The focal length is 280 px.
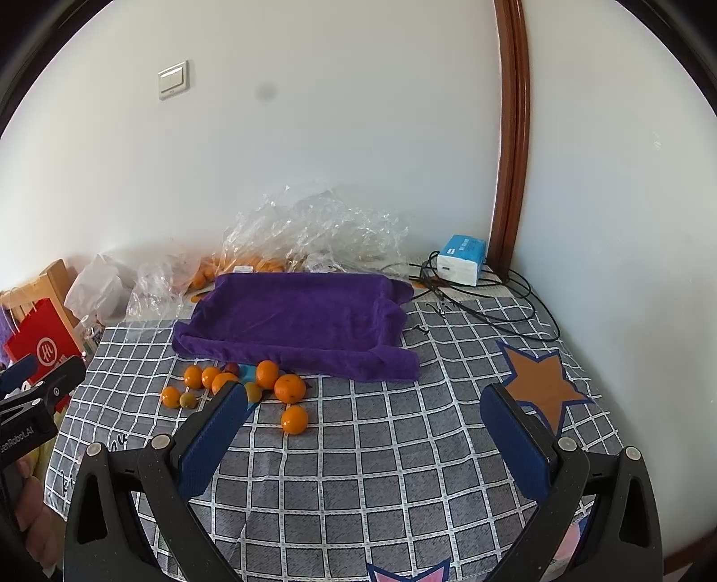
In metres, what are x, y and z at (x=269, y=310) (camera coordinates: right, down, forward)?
(-0.173, 0.011, 0.486)

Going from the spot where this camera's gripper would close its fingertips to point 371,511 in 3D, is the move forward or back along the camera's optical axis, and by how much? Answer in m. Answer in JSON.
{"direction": "forward", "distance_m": 0.093}

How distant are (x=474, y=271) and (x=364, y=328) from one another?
0.262 meters

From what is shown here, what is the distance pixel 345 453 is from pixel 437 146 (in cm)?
62.9

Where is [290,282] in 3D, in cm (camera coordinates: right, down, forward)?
(-14.6, -4.5, 53.3)

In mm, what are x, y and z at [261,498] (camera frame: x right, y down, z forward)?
(-108, 206, 226)

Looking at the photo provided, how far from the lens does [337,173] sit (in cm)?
56.9

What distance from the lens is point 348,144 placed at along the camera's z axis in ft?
1.758

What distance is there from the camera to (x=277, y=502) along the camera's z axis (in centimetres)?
22.4

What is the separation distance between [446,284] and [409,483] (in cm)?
40.4

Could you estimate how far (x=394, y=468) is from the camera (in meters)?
0.260

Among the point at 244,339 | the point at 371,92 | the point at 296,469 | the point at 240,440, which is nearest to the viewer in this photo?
the point at 296,469

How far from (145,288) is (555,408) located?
785 millimetres

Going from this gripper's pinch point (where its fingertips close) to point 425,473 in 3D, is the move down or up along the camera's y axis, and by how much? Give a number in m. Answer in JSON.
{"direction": "down", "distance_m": 0.144}

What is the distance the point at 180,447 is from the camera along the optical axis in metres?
0.060

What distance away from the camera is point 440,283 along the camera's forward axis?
56.2 centimetres

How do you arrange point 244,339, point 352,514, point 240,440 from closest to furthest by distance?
point 352,514
point 240,440
point 244,339

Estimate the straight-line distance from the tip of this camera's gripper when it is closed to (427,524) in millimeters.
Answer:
208

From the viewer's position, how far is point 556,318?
490 mm

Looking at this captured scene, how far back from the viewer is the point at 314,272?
0.549 metres

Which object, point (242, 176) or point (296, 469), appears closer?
point (296, 469)

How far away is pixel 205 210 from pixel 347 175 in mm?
362

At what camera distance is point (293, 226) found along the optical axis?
1.928 feet

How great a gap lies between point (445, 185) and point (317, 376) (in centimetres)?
52.1

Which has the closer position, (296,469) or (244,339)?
(296,469)

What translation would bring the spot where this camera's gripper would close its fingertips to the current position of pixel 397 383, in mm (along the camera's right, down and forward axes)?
(44, 69, 232)

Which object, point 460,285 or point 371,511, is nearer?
point 371,511
